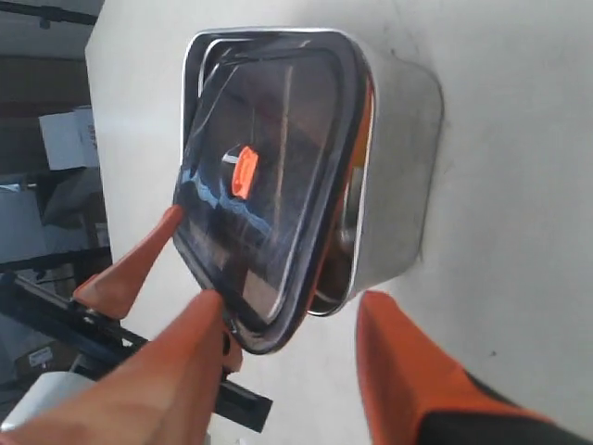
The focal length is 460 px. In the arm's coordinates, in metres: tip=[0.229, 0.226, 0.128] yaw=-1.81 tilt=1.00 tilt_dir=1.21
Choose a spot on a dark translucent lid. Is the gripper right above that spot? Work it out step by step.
Dark translucent lid: pixel (268, 176)
Going straight down, the gripper lands at: (571, 237)
Offset right in the image ≈ -0.109 m
Offset up in the image ≈ 0.015 m
Image right, in the arm's axes = (cos(yaw), sin(yaw)) = (cos(-1.81), sin(-1.81)) = (-0.237, -0.972)
Image up, in the arm's axes = (-sin(yaw), cos(yaw)) = (0.972, -0.237)
Move = offset right × image right + offset up × image up = -0.109 × (-0.237, -0.972) + 0.015 × (0.972, -0.237) = (0.040, 0.102) m
Target = tip + move = (0.229, 0.226) + (0.040, 0.102) = (0.269, 0.328) m
Length of the move = √(0.040² + 0.102²) = 0.110 m
Lined up (within 0.02 m)? 0.110 ≥ 0.02, so no
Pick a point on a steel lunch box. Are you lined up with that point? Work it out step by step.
Steel lunch box: pixel (399, 168)
Going straight down, the gripper lands at: (571, 237)
Offset right in the image ≈ -0.073 m
Offset up in the image ≈ 0.020 m
Image right, in the arm's axes = (cos(yaw), sin(yaw)) = (cos(-1.81), sin(-1.81)) = (-0.237, -0.972)
Image up, in the arm's axes = (-sin(yaw), cos(yaw)) = (0.972, -0.237)
Move = offset right × image right + offset up × image up = -0.073 × (-0.237, -0.972) + 0.020 × (0.972, -0.237) = (0.037, 0.066) m
Target = tip + move = (0.229, 0.226) + (0.037, 0.066) = (0.266, 0.292) m
Length of the move = √(0.037² + 0.066²) = 0.076 m
Lined up (within 0.02 m)? 0.076 ≥ 0.02, so no
